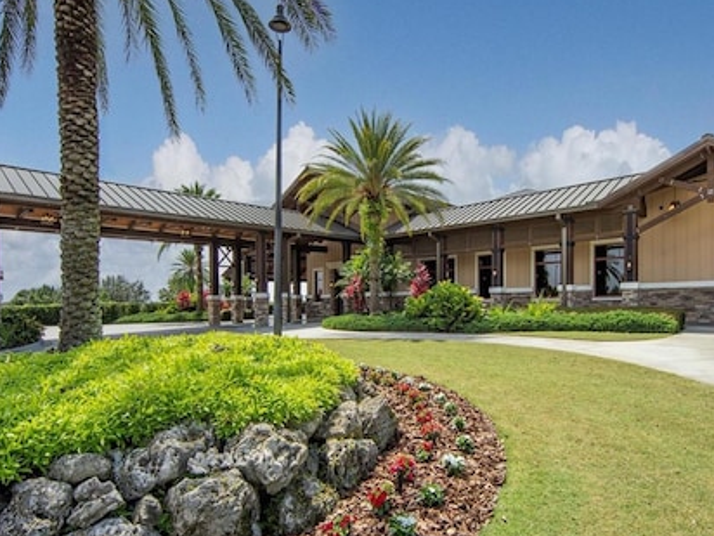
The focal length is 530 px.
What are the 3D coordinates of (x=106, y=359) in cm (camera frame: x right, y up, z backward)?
(-249, -92, -543)

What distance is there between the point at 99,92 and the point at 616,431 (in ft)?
37.0

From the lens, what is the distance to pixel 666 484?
13.5ft

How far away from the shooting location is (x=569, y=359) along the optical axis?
940 centimetres

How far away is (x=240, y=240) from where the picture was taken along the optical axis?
25565 millimetres

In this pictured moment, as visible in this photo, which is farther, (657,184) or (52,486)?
(657,184)

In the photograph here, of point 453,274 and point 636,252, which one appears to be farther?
point 453,274

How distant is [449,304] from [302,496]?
13.9m

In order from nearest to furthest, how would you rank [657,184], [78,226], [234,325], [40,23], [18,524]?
[18,524]
[78,226]
[40,23]
[657,184]
[234,325]

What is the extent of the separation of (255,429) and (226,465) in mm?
321

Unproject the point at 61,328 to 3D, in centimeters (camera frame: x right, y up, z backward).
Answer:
(-400, -82, -740)

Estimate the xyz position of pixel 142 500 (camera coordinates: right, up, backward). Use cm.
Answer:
(-131, -143, -335)

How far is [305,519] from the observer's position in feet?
11.9

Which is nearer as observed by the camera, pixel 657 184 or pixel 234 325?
pixel 657 184

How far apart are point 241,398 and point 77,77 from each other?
557 centimetres

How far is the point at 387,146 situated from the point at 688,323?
39.4ft

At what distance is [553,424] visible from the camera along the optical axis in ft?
18.3

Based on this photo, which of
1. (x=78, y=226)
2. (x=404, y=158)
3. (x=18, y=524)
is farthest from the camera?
(x=404, y=158)

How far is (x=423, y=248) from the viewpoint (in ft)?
85.1

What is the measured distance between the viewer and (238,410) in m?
3.93

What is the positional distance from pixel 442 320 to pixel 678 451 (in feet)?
40.6

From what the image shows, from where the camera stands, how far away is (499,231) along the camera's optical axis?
71.9 ft

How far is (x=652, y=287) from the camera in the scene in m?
17.9
